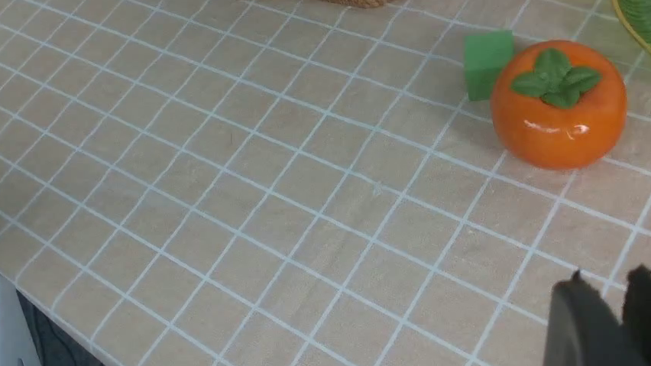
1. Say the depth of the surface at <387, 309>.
0.451 m
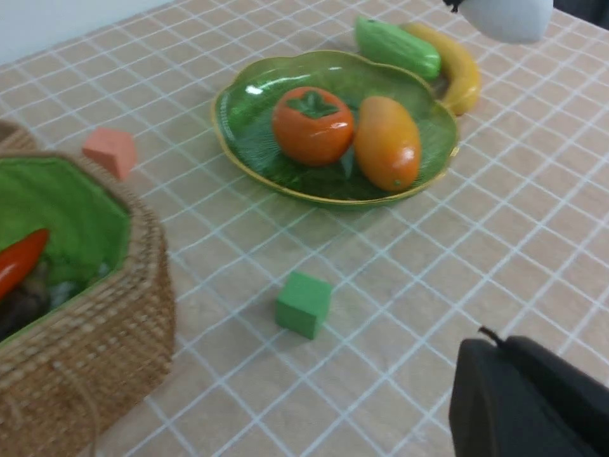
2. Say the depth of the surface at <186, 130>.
0.663 m
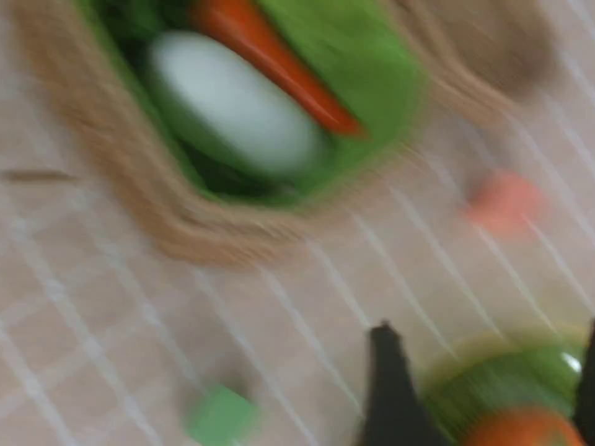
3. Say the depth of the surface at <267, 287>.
0.402 m
